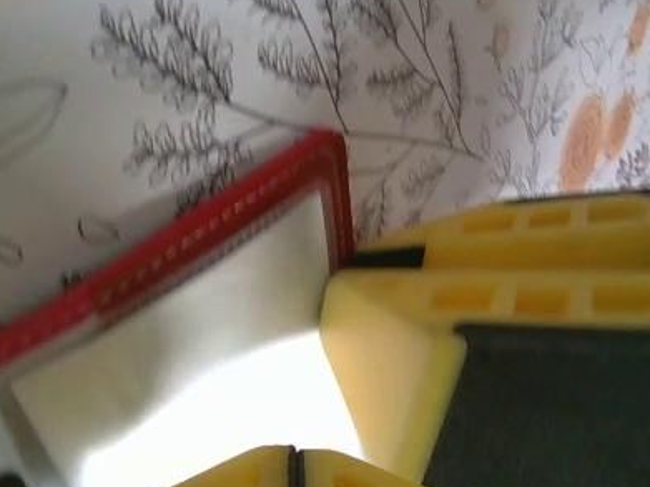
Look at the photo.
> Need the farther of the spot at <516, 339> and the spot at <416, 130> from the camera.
The spot at <416, 130>.
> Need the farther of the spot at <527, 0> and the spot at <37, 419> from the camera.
The spot at <527, 0>.
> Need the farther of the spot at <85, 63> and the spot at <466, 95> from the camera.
The spot at <466, 95>.
